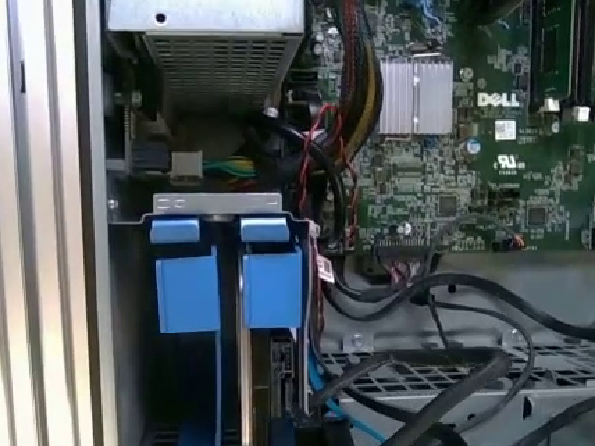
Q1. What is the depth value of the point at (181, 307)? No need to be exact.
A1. Close to 7 in.

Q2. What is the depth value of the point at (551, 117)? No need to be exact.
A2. Close to 14 in.

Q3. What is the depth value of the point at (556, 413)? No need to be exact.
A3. Close to 10 in.

